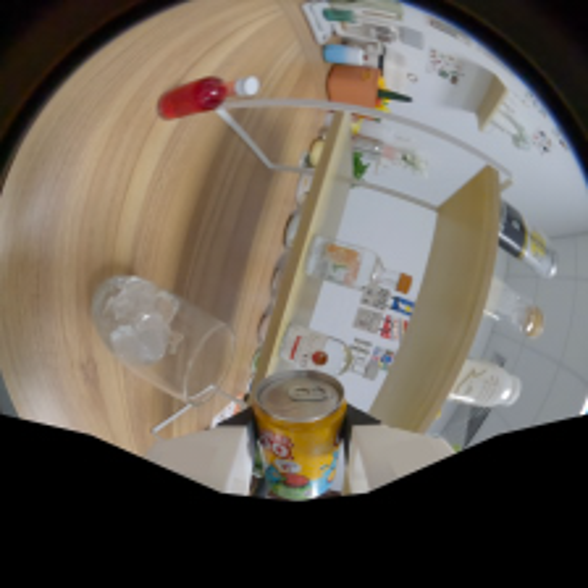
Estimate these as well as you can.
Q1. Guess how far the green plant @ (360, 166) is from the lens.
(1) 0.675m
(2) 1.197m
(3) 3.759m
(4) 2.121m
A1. (2) 1.197m

